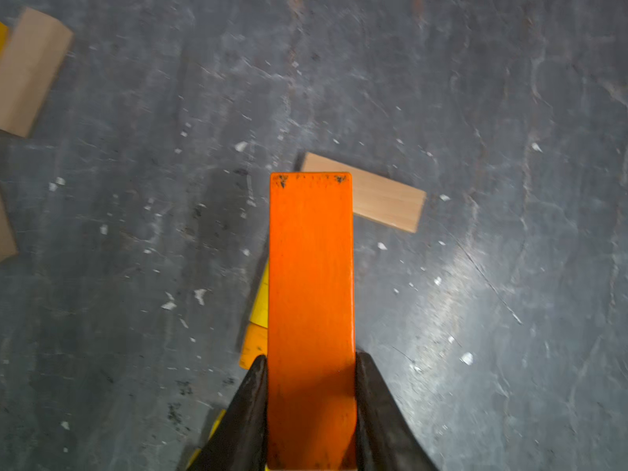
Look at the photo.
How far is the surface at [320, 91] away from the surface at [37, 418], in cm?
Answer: About 31.4 centimeters.
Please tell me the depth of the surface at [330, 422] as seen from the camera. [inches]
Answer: About 3.0 inches.
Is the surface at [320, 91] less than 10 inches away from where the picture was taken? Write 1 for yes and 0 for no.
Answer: 1
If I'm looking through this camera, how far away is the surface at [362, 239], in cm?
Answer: About 19.7 centimeters.
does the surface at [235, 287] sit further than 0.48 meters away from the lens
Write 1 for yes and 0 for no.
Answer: 0
